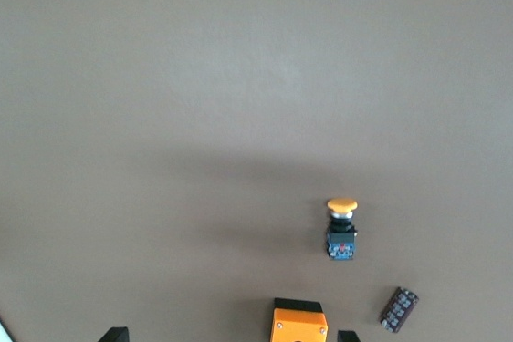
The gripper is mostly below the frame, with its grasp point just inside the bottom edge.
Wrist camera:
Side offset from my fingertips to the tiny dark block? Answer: 21.2 cm right
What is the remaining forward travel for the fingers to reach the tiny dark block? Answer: about 32.5 cm
